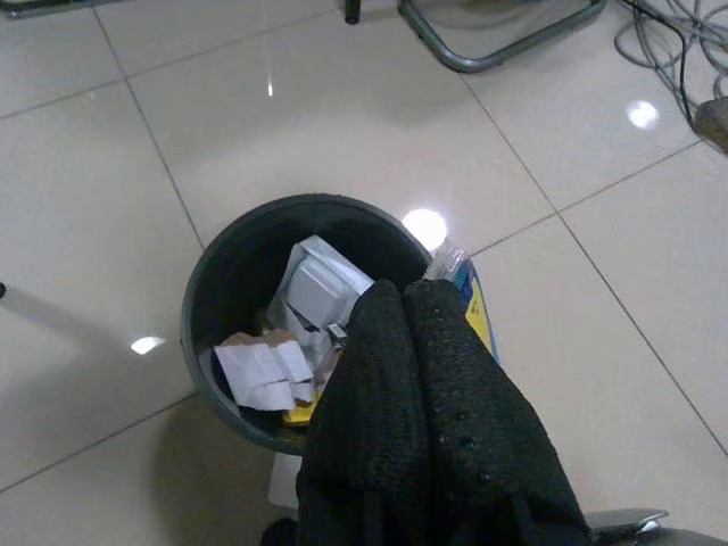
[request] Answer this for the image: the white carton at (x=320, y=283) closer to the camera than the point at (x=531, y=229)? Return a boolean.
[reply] True
